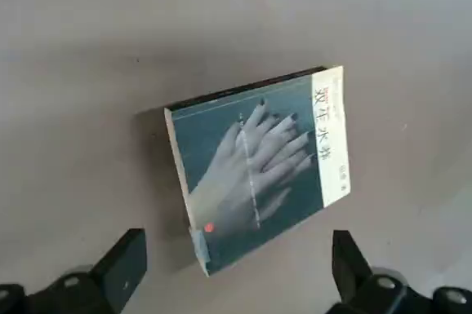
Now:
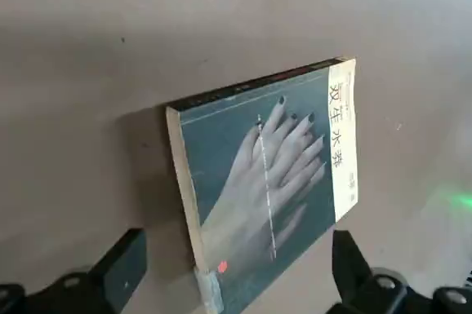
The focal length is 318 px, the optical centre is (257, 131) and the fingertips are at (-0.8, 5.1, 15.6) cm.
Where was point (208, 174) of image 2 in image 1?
[197, 156]
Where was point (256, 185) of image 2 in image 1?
[238, 168]
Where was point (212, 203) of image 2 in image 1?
[199, 178]
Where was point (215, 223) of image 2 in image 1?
[202, 193]
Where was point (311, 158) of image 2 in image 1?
[295, 150]
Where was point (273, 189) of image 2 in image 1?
[255, 173]
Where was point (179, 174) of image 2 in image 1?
[175, 156]
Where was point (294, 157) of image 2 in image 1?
[276, 149]
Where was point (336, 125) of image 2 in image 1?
[323, 123]
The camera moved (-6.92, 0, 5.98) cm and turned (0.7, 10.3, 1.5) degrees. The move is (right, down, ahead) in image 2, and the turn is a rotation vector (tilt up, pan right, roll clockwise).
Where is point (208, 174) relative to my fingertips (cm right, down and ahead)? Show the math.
Match in image 1: (197, 156)
Lens distortion: small
With the camera's turn undone = (197, 156) rotated by (-0.7, -10.3, -1.5) degrees = (136, 164)
Disparity in x = 136 - 208 = -72 px
Pixels from centre = 136 - 257 = -121 px
Depth = (focal length · move right - pixels from centre · move ahead) / disparity = (318 · (-6.92) - (-121) · 5.98) / (-72) = (-2200.56 - (-723.58)) / (-72) = -1476.98 / (-72) = 20.5 cm
Right of the camera = (x - centre x) · depth / focal length = (208 - 257) · 20.5 / 318 = -3.2 cm
Down from the camera = (y - centre y) · depth / focal length = (174 - 131) · 20.5 / 318 = 2.8 cm
From the fingertips = (right, down, depth) - fingertips = (-3.2, 2.8, 20.5) - (-0.8, 5.1, 15.6) = (-2.4, -2.3, 4.9) cm
Between the fingers? no
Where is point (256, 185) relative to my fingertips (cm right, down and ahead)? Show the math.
Match in image 1: (238, 168)
Lens distortion: small
With the camera's turn undone = (238, 168) rotated by (-0.7, -10.3, -1.5) degrees = (180, 174)
Disparity in x = 180 - 256 = -76 px
Pixels from centre = 180 - 257 = -77 px
Depth = (focal length · move right - pixels from centre · move ahead) / disparity = (318 · (-6.92) - (-77) · 5.98) / (-76) = (-2200.56 - (-460.46)) / (-76) = -1740.1 / (-76) = 22.9 cm
Right of the camera = (x - centre x) · depth / focal length = (256 - 257) · 22.9 / 318 = -0.1 cm
Down from the camera = (y - centre y) · depth / focal length = (185 - 131) · 22.9 / 318 = 3.9 cm
From the fingertips = (right, down, depth) - fingertips = (-0.1, 3.9, 22.9) - (-0.8, 5.1, 15.6) = (0.7, -1.2, 7.3) cm
Between the fingers? no
